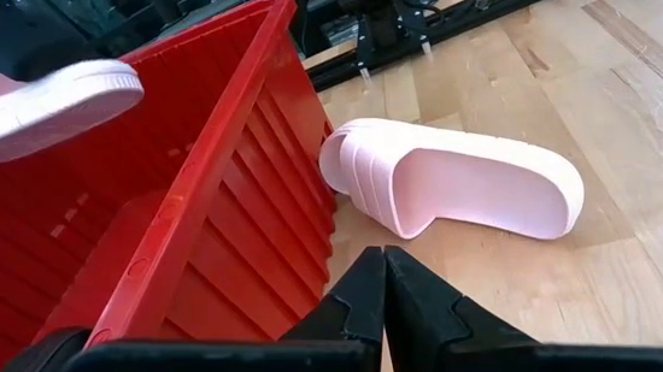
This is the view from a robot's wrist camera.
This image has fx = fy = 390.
**Question:** Which is at a greater distance from the camera, the surface at (x=429, y=346) or the slide @ (x=30, y=104)? Reply in plain English.
**Answer:** The slide @ (x=30, y=104) lies farther out.

**Question:** Depth reading at the surface at (x=603, y=275)? Roughly is fine. Reply in plain English.
**Answer:** I'd estimate 271 millimetres.

**Question:** Estimate how far from the lens the surface at (x=128, y=211) is. Roughly is fine. Reply in plain English.
**Answer:** About 652 millimetres from the camera.

